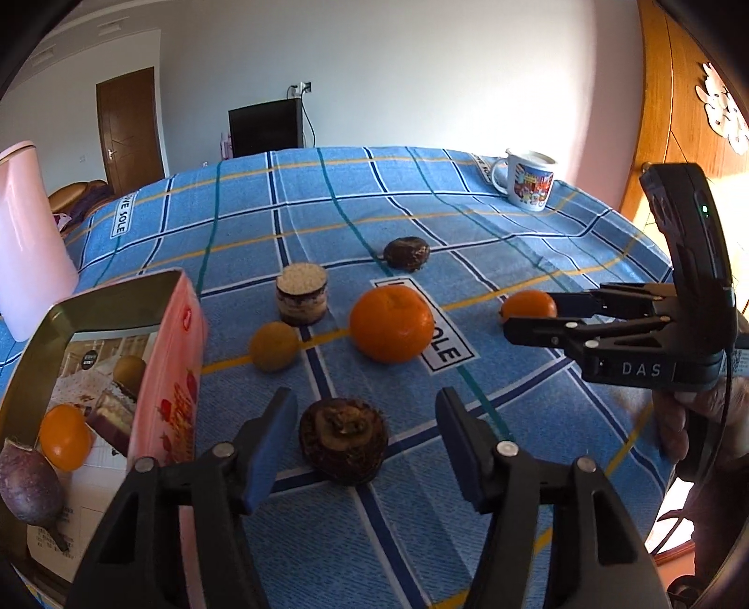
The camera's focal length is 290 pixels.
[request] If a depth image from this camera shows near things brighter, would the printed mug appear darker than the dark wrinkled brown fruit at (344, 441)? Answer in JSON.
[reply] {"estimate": "yes"}
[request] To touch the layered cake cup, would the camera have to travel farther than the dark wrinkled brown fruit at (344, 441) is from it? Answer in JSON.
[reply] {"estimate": "yes"}
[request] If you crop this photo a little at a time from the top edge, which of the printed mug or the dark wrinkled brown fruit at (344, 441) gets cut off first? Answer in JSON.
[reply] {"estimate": "the printed mug"}
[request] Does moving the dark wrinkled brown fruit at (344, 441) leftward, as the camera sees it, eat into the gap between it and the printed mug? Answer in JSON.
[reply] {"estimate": "no"}
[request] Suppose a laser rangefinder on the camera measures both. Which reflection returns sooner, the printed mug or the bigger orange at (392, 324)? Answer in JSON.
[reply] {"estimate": "the bigger orange"}
